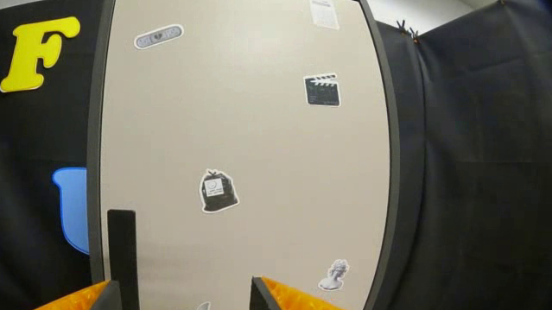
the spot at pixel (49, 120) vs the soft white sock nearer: Not in this picture
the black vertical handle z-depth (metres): 0.267
